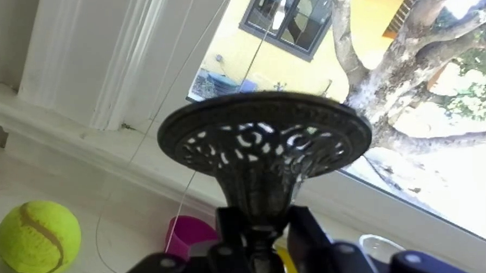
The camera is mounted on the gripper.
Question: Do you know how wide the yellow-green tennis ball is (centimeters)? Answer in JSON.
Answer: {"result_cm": 6.1}

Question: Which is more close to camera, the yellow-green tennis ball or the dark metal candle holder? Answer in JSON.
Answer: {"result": "dark metal candle holder"}

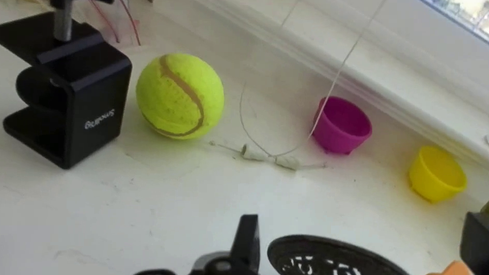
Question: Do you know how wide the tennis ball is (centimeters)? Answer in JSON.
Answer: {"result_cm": 6.2}

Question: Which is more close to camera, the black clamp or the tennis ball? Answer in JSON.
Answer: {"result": "black clamp"}

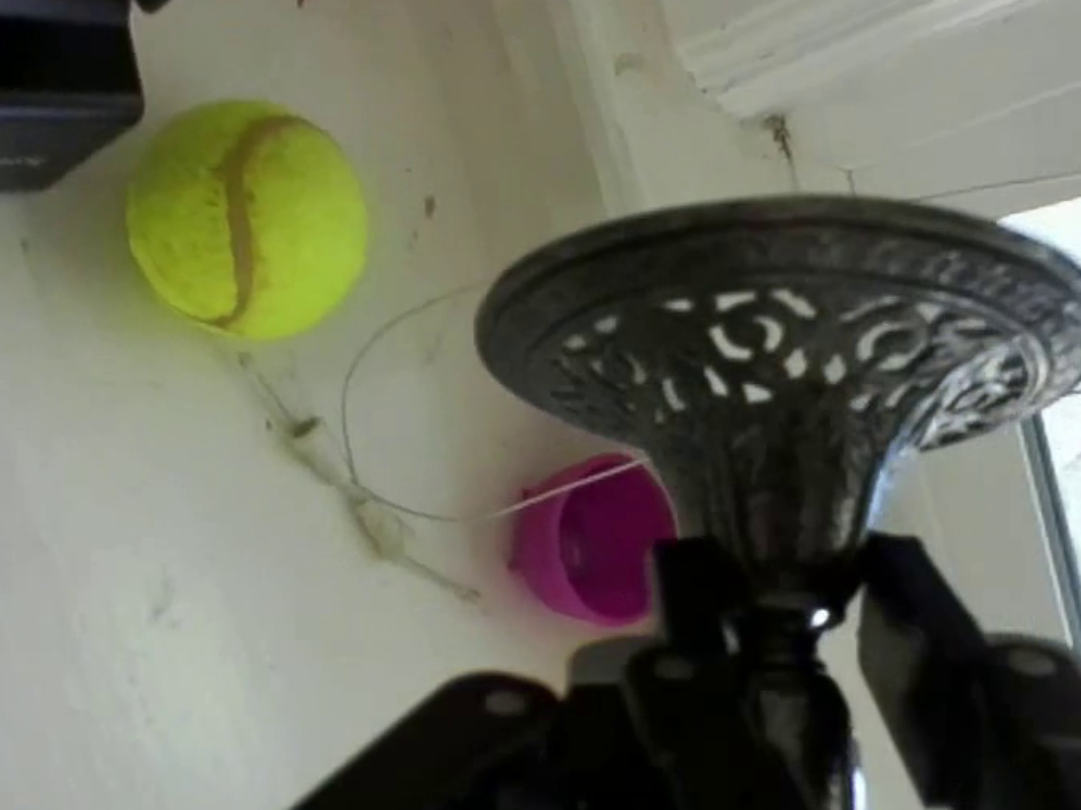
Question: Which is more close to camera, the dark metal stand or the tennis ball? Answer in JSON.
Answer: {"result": "dark metal stand"}

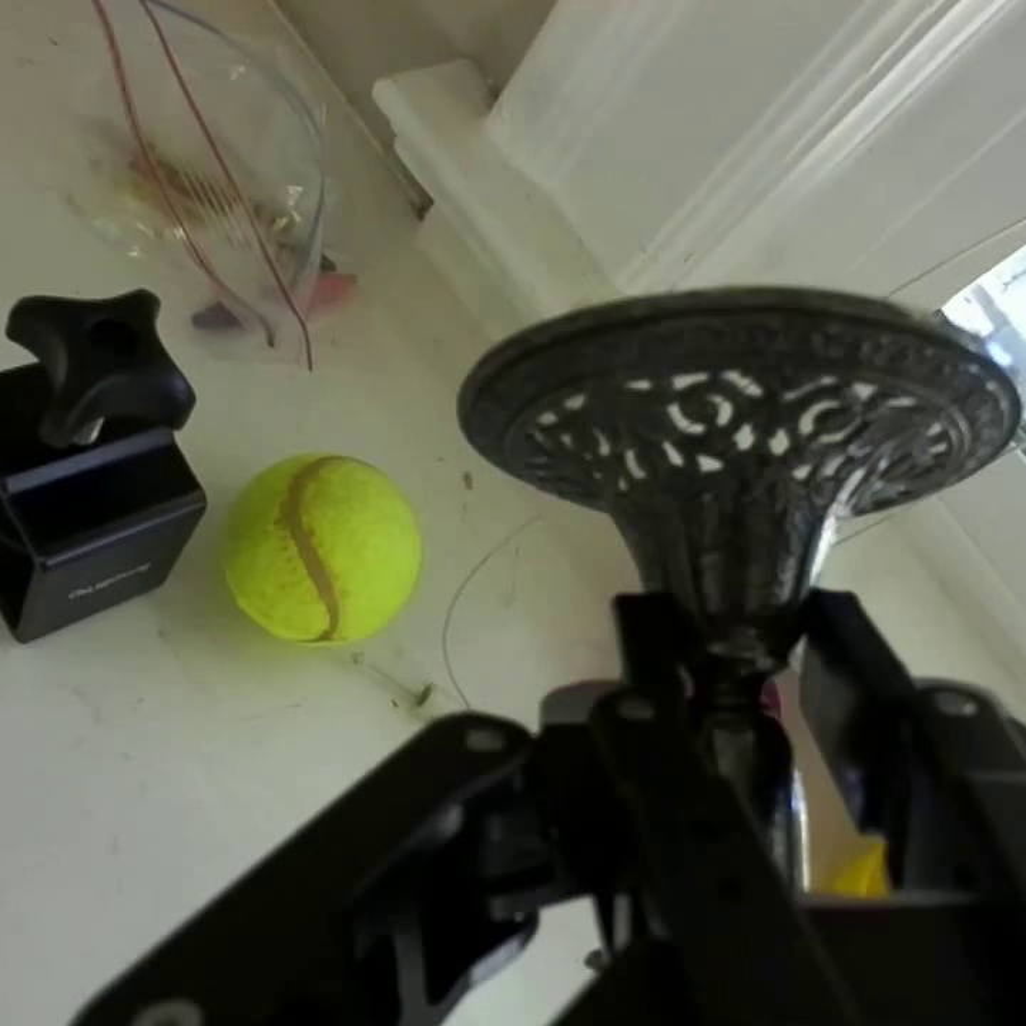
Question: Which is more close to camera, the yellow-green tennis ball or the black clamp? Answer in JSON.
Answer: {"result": "black clamp"}

